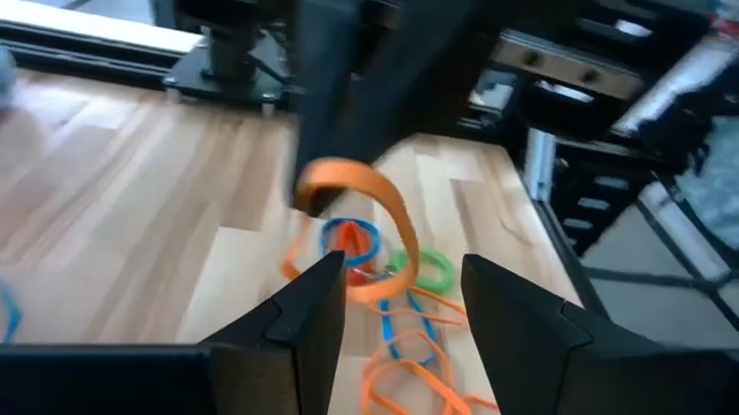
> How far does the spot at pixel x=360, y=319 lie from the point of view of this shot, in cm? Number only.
27.1
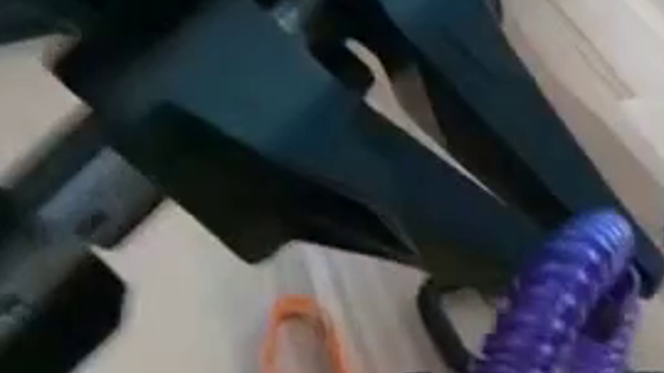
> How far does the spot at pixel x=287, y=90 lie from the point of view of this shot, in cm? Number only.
12.6
